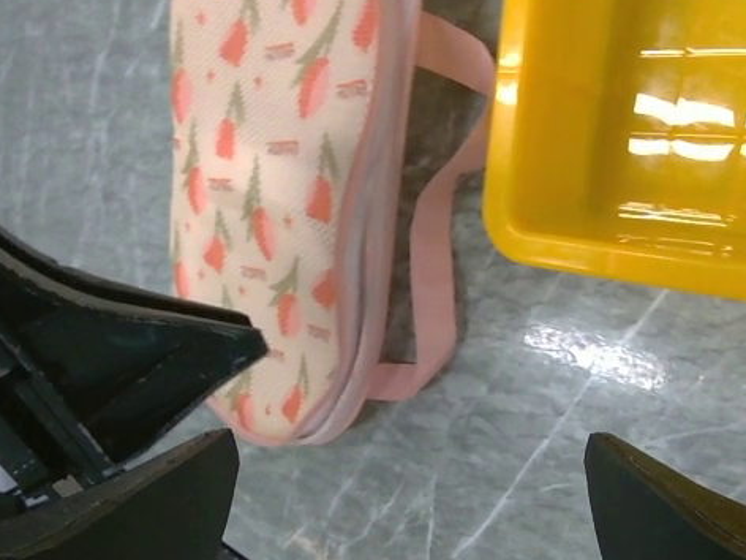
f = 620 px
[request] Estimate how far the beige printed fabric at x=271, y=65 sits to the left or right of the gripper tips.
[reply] 7.6 cm to the left
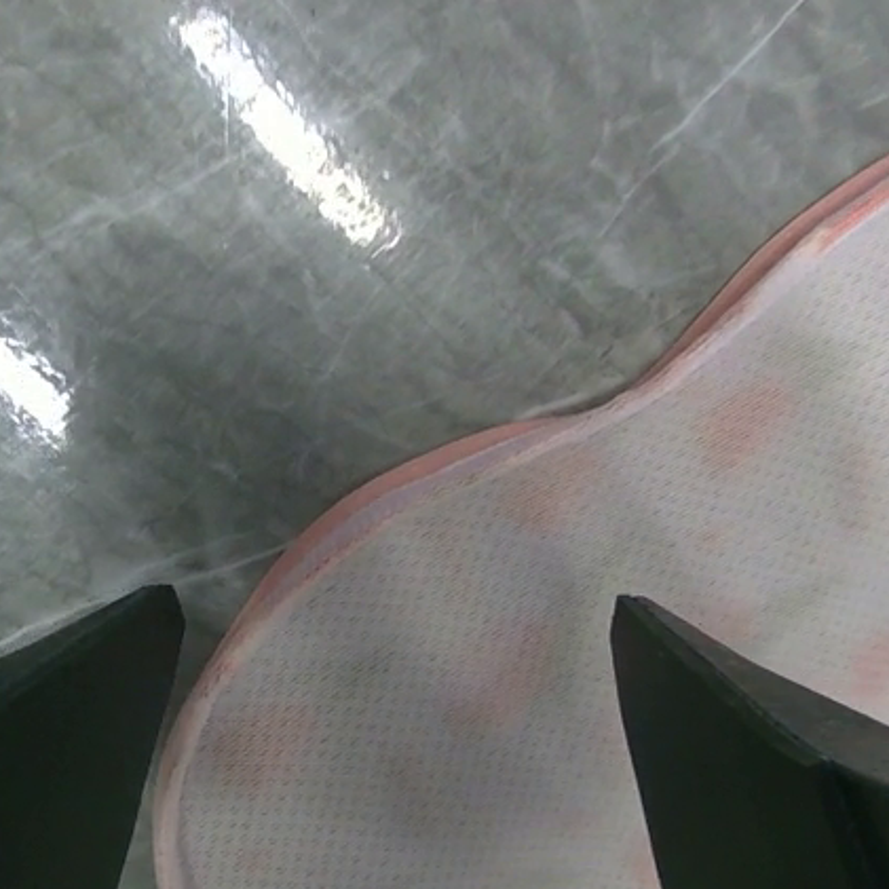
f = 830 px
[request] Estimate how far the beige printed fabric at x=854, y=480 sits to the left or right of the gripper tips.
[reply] 10.3 cm to the right
